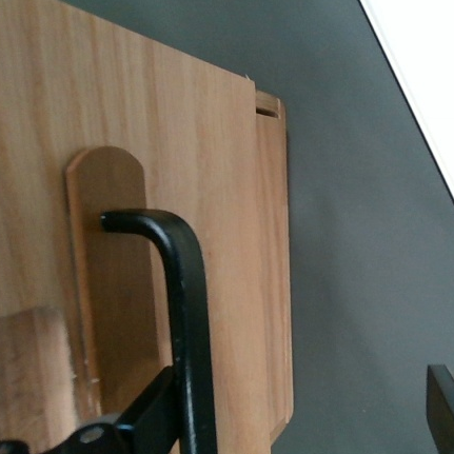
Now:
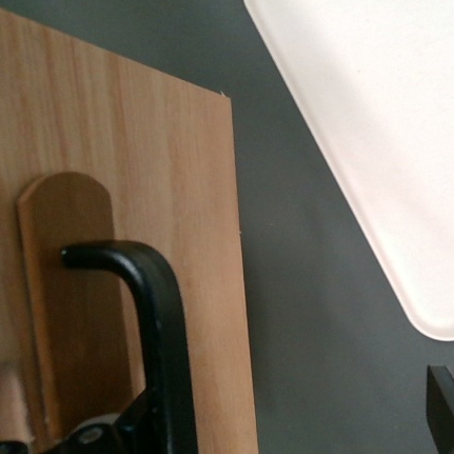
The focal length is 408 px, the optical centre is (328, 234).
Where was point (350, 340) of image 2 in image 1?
[439, 328]
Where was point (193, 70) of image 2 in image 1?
[291, 49]
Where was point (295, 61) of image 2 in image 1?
[402, 43]
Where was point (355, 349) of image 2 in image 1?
[444, 337]
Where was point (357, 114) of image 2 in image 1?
out of view
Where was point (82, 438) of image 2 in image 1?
on the gripper
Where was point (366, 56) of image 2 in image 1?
out of view
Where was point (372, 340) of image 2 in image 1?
out of view
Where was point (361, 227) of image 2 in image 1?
out of view
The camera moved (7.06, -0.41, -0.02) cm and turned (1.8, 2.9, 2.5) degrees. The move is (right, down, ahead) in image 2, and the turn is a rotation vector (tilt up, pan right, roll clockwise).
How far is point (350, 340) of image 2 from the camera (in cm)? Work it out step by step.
In image 1: (439, 328)
Lens distortion: small
Corrected for the turn = (439, 328) rotated by (-1.8, -2.9, -2.5) degrees = (422, 336)
Parallax in x = 422 - 350 = 72 px
Pixels from centre = 422 - 328 = 94 px
Depth = (focal length * move right - pixels from centre * move ahead) / parallax = (408 * 7.06 - 94 * (-0.02)) / 72 = (2880.48 - (-1.88)) / 72 = 2882.36 / 72 = 40.0 cm
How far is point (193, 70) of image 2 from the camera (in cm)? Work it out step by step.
In image 1: (291, 49)
Lens distortion: small
Corrected for the turn = (291, 49) rotated by (-1.8, -2.9, -2.5) degrees = (263, 65)
Parallax in x = 263 - 193 = 70 px
Pixels from centre = 263 - 328 = -65 px
Depth = (focal length * move right - pixels from centre * move ahead) / parallax = (408 * 7.06 - (-65) * (-0.02)) / 70 = (2880.48 - 1.3) / 70 = 2879.18 / 70 = 41.1 cm
